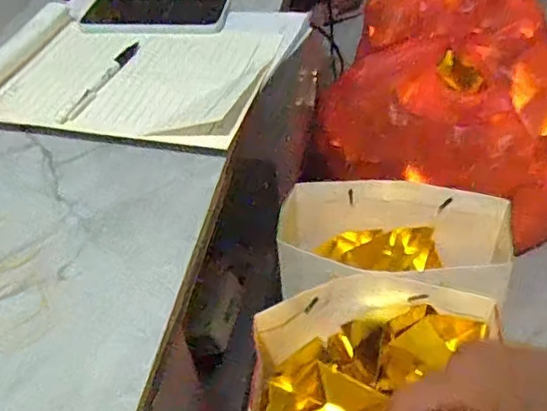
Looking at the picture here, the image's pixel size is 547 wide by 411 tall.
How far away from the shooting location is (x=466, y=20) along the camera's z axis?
1.100m

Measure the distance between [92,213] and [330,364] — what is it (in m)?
0.259

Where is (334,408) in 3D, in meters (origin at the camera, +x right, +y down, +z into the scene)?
(0.055, 0.183, 0.523)

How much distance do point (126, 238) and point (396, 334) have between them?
282 mm

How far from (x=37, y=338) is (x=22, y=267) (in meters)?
0.067

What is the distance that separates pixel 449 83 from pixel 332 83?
223 millimetres

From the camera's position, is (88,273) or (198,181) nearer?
(88,273)

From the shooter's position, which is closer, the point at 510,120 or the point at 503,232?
the point at 503,232

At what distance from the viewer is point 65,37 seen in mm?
647

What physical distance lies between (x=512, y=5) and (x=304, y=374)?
81.9 centimetres

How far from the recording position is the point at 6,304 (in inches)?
15.33

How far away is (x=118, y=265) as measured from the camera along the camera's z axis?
41.3 centimetres

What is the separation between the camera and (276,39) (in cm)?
61.6

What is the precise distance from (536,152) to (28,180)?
795mm

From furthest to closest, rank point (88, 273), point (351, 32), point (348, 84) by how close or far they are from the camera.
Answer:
point (351, 32)
point (348, 84)
point (88, 273)

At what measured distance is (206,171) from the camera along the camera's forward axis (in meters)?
0.481

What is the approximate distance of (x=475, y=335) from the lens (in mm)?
595

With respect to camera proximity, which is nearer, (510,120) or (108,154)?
(108,154)

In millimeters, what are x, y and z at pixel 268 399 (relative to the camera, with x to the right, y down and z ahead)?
(-5, 180, 534)

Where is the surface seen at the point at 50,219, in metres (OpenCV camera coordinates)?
(-0.176, 0.011, 0.449)

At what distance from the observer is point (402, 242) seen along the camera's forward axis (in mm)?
745

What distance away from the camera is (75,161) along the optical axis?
502 mm

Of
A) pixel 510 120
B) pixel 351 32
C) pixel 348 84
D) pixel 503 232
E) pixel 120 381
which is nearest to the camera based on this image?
pixel 120 381
